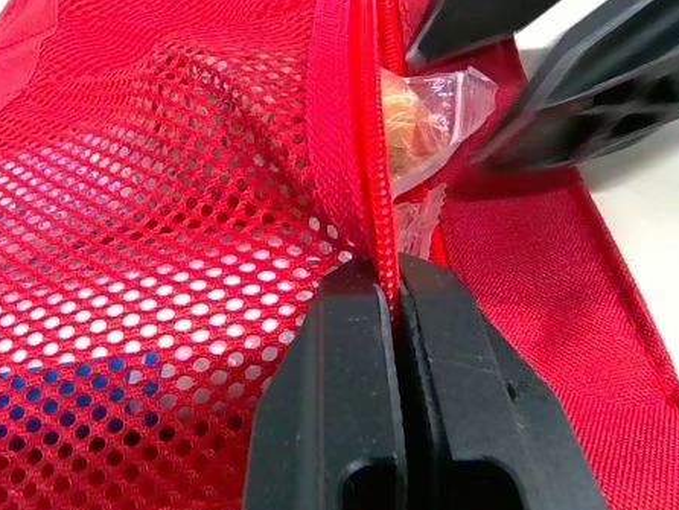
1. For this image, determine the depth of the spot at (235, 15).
168 mm
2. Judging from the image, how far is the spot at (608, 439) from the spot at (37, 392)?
96 mm
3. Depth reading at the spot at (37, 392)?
100 mm
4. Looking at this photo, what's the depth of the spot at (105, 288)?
110 mm
